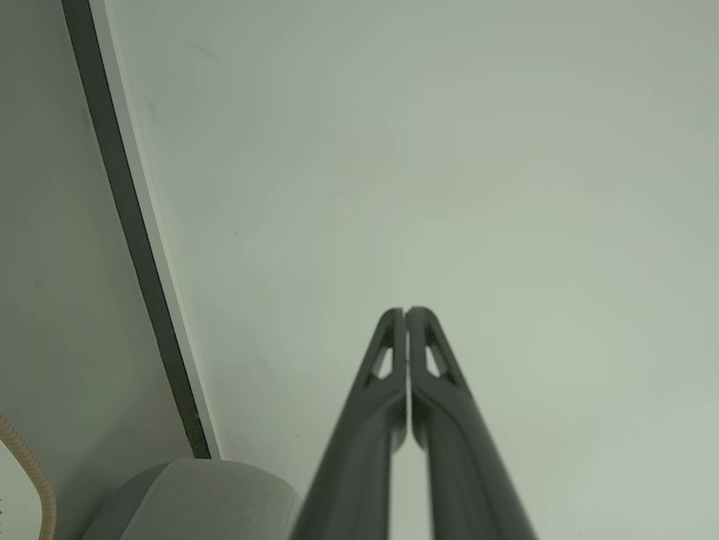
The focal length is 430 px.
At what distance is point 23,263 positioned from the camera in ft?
1.908

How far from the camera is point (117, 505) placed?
69.7 cm

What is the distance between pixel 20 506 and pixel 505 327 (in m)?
0.709

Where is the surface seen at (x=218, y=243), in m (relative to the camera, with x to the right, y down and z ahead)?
(-0.240, -0.046, 0.771)

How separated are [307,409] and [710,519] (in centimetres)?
100.7

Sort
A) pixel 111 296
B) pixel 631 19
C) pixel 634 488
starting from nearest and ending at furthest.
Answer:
pixel 631 19 < pixel 111 296 < pixel 634 488

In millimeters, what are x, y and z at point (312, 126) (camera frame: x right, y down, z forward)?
(-69, -218, 671)

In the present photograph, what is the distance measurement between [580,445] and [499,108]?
2.344ft

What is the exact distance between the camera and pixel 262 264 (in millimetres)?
779

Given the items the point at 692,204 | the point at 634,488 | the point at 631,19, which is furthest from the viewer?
the point at 634,488

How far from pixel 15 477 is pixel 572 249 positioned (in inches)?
30.78

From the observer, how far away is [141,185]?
2.401 ft

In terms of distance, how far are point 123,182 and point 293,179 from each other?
0.280 meters

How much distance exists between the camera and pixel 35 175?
0.599 metres

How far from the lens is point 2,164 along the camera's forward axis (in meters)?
0.550

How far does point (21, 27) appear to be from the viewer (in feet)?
1.864

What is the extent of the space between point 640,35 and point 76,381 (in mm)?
956

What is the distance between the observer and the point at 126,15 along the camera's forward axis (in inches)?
25.09

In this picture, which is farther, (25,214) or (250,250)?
(250,250)

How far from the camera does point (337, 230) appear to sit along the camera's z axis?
0.736 m

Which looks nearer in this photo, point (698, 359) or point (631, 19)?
point (631, 19)

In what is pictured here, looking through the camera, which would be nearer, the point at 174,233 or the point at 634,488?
the point at 174,233

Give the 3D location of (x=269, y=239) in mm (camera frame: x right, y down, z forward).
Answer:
(-151, -52, 757)
